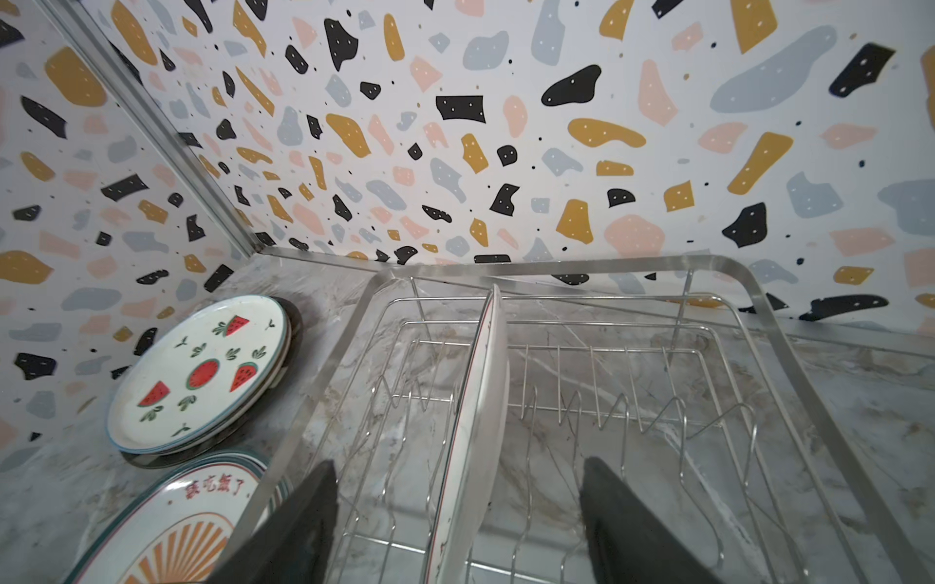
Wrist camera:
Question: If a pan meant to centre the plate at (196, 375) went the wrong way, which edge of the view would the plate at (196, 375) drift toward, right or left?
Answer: left

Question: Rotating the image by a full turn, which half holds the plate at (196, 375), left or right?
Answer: left

